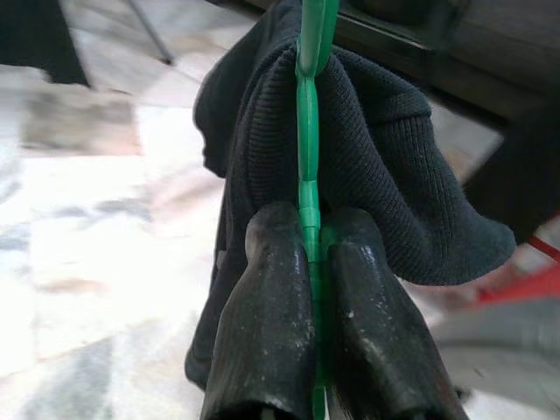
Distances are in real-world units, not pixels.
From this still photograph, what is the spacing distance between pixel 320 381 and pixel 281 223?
36mm

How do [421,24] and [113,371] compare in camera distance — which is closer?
[113,371]

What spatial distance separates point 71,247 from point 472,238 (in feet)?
2.846

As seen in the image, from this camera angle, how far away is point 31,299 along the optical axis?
715 millimetres

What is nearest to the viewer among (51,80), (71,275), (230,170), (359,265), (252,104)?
(359,265)

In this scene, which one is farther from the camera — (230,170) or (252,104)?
(230,170)

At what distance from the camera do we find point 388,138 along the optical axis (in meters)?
0.109

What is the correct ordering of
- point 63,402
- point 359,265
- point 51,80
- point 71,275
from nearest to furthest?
point 359,265
point 63,402
point 71,275
point 51,80

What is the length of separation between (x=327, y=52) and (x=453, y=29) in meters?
1.021

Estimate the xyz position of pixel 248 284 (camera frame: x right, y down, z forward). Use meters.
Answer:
(-0.005, 0.013, 0.064)

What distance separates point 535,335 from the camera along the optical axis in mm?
283

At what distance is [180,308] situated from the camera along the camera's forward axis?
75.4cm

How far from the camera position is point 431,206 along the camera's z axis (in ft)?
0.357

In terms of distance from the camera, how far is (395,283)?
6.6cm

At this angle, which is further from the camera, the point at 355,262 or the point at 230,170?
the point at 230,170

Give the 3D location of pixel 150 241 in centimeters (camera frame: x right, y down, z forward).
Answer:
(-30.2, 7.0, 83.2)

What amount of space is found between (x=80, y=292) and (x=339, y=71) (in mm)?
803

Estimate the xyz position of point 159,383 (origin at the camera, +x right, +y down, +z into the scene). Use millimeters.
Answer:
(-227, 327, 668)

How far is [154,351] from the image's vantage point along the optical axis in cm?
69.7

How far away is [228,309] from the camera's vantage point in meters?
0.062

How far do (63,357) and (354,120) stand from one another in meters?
0.771

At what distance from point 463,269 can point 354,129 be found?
5.7 centimetres

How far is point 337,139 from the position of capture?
0.333ft
